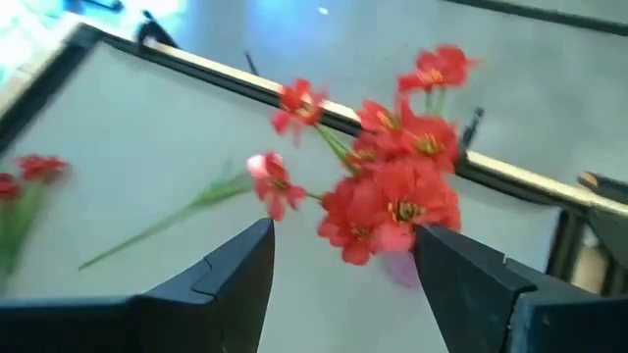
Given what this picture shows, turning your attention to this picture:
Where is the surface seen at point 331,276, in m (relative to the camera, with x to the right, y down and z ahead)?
(0.014, 0.127, 0.407)

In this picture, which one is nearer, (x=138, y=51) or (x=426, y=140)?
(x=426, y=140)

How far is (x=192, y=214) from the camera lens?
1.552ft

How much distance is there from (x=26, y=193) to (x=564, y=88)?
1.785 metres

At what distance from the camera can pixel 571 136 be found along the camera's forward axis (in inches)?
49.76

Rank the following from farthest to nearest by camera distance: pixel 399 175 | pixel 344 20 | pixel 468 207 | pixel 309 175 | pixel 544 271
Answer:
pixel 344 20 > pixel 309 175 > pixel 468 207 > pixel 544 271 > pixel 399 175

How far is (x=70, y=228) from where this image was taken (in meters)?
0.500

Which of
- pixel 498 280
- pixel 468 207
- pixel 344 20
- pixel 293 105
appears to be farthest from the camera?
pixel 344 20

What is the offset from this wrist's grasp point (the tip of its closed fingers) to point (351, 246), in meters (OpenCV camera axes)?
(0.005, 0.016, 0.050)

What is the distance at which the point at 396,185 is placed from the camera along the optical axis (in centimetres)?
15.2

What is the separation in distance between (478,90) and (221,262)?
5.189 feet

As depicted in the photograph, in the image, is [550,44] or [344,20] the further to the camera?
[344,20]

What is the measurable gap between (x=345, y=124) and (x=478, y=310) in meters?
0.424

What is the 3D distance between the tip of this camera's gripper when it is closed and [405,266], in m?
0.292

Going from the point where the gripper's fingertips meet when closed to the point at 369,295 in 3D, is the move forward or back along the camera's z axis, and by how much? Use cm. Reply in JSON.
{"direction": "forward", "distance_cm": 28.0}

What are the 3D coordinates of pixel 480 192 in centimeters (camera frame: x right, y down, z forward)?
(20.8, 2.1, 41.2)

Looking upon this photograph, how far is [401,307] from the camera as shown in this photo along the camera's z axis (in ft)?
1.239

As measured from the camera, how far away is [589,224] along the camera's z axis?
36.3 cm

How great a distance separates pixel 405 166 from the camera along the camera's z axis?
0.504 feet

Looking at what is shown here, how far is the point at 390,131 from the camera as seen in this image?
0.534ft

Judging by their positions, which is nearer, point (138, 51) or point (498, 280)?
point (498, 280)

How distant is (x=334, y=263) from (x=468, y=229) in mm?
174

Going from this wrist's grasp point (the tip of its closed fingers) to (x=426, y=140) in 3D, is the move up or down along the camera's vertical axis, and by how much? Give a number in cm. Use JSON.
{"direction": "up", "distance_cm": 3.6}

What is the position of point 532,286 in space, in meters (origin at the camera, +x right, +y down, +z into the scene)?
(0.042, 0.022, 0.062)

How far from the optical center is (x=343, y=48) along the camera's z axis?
1664 mm

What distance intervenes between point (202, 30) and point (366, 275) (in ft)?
6.481

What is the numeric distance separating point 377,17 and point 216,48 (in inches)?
36.39
